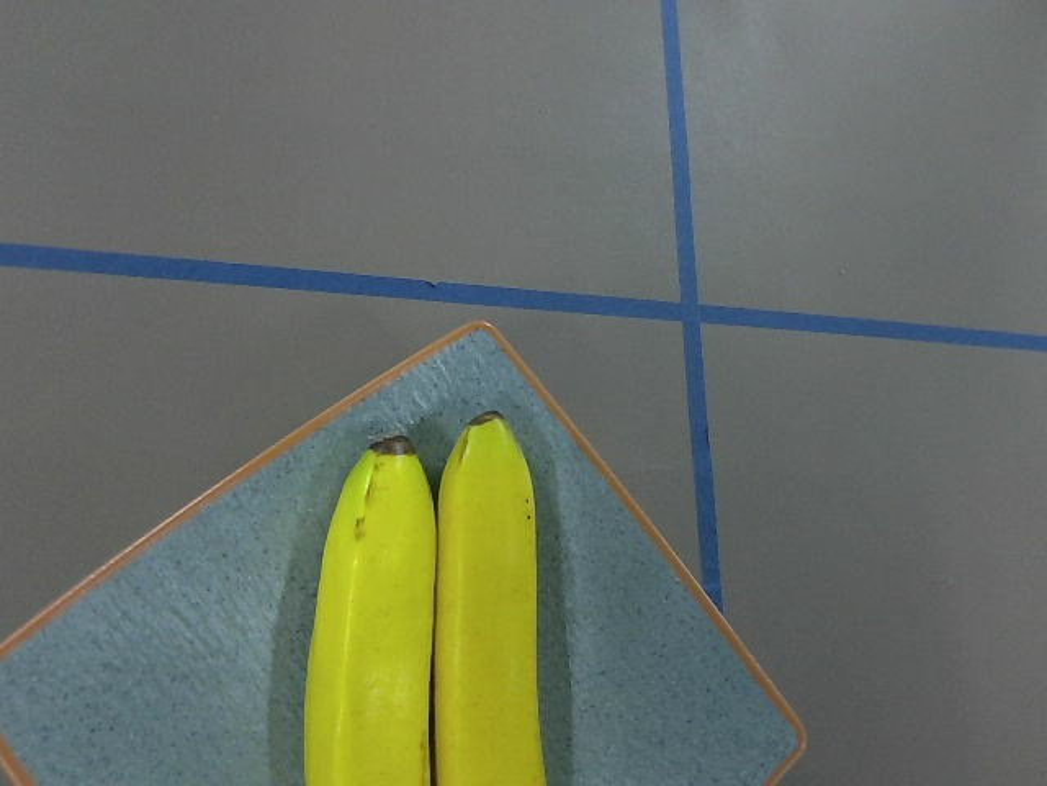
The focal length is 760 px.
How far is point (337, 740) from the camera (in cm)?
23.5
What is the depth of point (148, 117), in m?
0.34
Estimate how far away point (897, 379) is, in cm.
42.4
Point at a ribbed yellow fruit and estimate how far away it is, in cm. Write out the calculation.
Pixel: (372, 629)
Endpoints: (317, 610), (433, 613)
Size in the image = √((433 - 317)² + (613 - 610)²) = 116 px
Physical size ≈ 3.8 cm
Depth = focal length · physical size / size in the image = 760 · 3.8 / 116 = 24.9 cm
